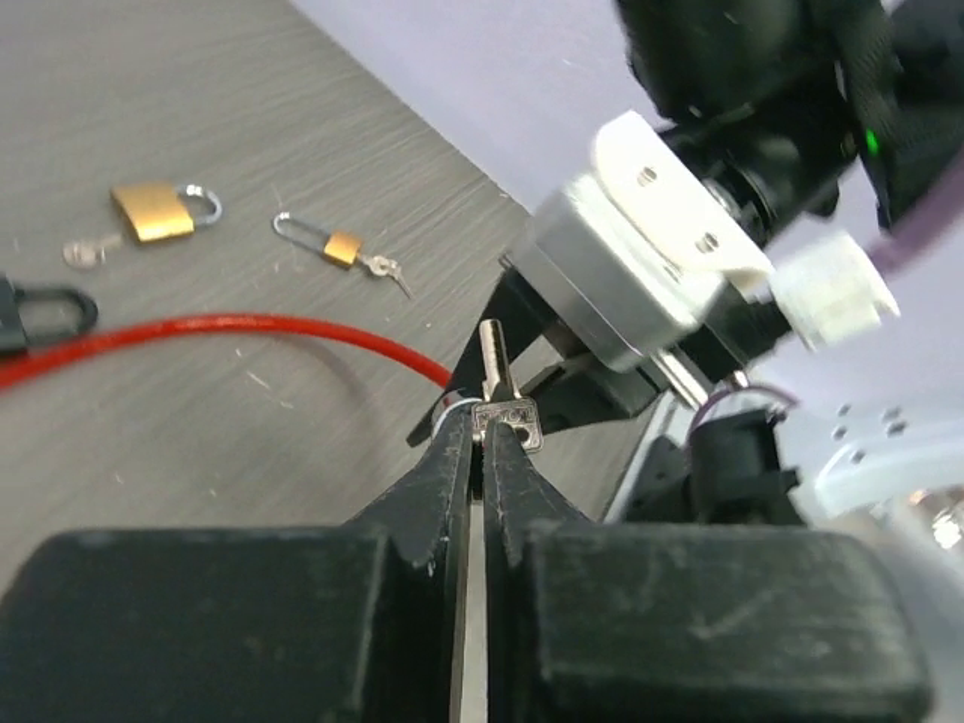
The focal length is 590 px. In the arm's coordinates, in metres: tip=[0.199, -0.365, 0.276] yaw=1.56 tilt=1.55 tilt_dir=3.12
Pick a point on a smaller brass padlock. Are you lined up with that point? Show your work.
Smaller brass padlock: pixel (344, 247)
Where the gripper would land if lowered straight down: (473, 431)
Error right in the image ≈ -0.011 m
Error up in the image ≈ 0.305 m
Image right, in the arm's axes = (cos(yaw), sin(yaw)) = (cos(1.56), sin(1.56)) = (0.011, 1.000)
Image up, in the arm's axes = (-sin(yaw), cos(yaw)) = (-1.000, 0.011)
Move = error right × image right + error up × image up = -0.011 × (0.011, 1.000) + 0.305 × (-1.000, 0.011) = (-0.305, -0.008) m
Goal = tip + move = (0.199, -0.365) + (-0.305, -0.008) = (-0.106, -0.373) m
Length of the move = √((-0.305)² + (-0.008)²) = 0.305 m
Lined up (within 0.02 m)? 0.305 ≥ 0.02, so no
